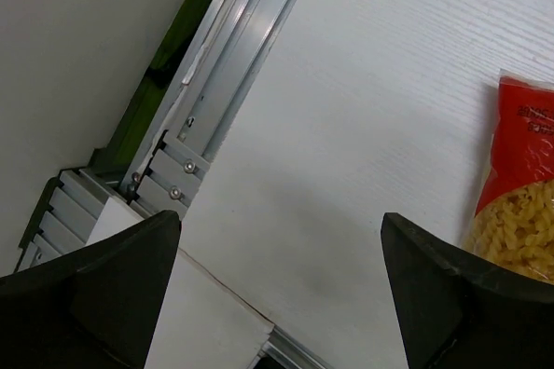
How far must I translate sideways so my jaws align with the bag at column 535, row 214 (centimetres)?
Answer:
14.0 cm right
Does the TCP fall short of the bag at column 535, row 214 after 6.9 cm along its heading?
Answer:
no
